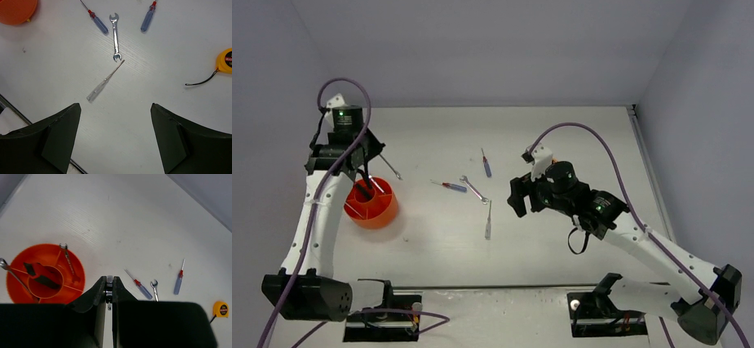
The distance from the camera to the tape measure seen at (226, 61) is 12 inches.
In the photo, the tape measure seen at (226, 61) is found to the right of the gripper.
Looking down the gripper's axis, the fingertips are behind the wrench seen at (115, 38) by 10 inches.
